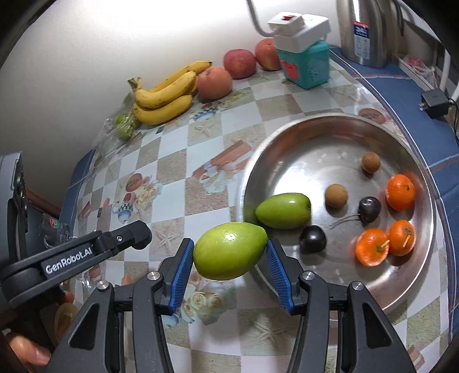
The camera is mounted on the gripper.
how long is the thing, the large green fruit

5.4 centimetres

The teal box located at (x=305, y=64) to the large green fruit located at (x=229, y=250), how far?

29.1 centimetres

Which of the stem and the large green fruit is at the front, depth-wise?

the large green fruit

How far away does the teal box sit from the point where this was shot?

20.3 centimetres

